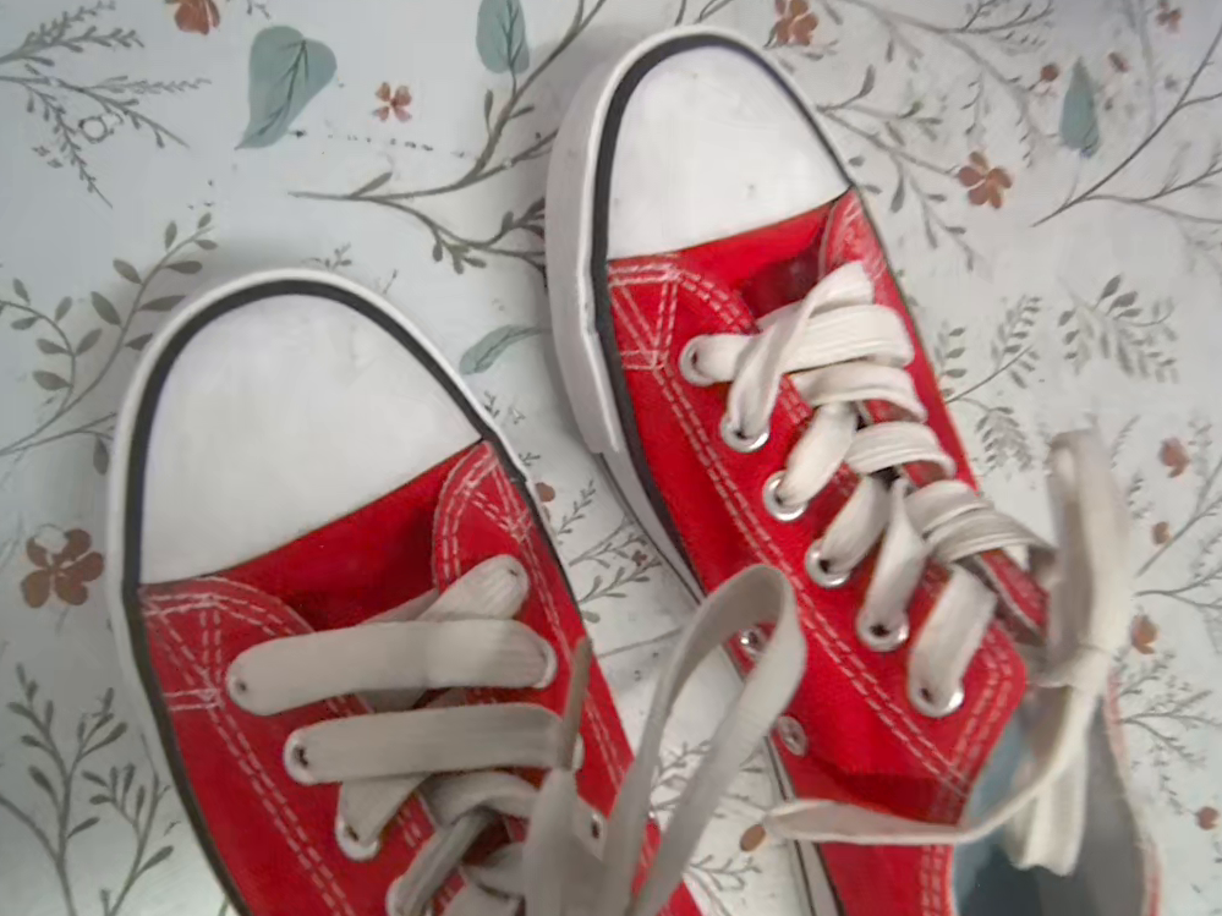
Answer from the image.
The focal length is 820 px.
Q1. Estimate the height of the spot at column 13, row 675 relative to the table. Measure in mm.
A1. ~0 mm

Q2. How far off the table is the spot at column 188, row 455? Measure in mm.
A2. ~31 mm

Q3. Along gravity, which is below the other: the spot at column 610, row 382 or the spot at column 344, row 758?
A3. the spot at column 610, row 382

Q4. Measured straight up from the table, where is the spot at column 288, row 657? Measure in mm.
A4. ~46 mm

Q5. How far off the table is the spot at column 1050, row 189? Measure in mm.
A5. ~0 mm

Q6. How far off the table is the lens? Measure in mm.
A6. ~204 mm

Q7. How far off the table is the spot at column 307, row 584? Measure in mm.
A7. ~30 mm

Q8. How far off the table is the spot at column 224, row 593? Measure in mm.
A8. ~35 mm

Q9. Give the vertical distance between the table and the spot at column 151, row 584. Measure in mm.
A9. ~32 mm

